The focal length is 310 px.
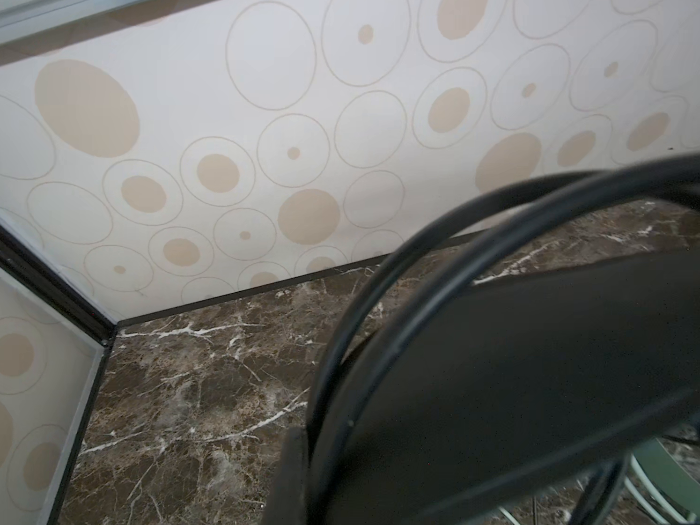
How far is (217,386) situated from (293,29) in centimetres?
44.8

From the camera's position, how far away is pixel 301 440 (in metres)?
0.083

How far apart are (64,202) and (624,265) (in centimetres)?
57.0

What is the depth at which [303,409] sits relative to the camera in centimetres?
41.8

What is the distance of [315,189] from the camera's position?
0.490m

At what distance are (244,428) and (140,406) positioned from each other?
175 millimetres

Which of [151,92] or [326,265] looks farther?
[326,265]

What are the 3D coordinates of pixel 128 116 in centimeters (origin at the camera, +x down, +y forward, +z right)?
(-16.6, 35.4, -26.9)

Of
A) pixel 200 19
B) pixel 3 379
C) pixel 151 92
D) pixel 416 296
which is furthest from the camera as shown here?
pixel 3 379

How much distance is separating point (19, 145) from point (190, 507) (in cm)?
46.1

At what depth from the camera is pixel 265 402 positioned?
427 millimetres

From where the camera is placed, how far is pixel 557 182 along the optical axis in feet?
0.261

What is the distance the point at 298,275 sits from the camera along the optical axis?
59.9cm

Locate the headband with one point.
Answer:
[526, 375]

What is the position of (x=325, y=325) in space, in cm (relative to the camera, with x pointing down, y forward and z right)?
(9.4, 49.8, -4.2)

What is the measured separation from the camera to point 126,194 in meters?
0.416

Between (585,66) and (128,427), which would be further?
(585,66)

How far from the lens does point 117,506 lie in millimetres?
358
